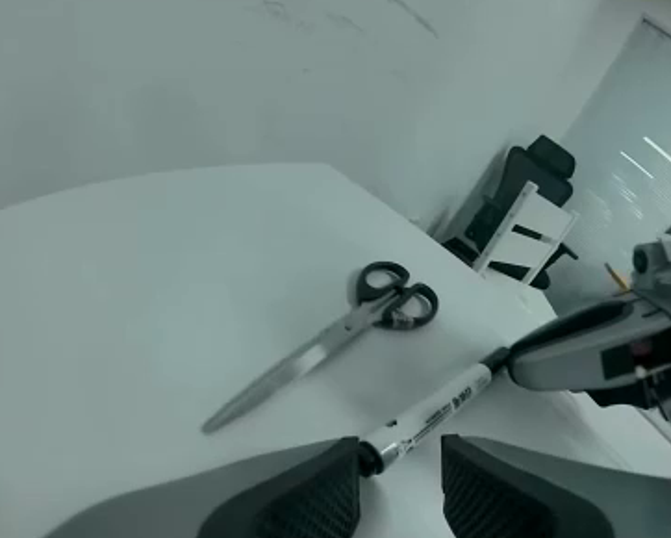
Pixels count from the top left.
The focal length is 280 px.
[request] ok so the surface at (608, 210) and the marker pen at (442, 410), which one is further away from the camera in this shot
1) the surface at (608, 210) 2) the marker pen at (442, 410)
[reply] 1
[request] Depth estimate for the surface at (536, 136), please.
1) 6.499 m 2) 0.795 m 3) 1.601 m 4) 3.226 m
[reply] 3
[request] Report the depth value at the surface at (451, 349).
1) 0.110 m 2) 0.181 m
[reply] 2
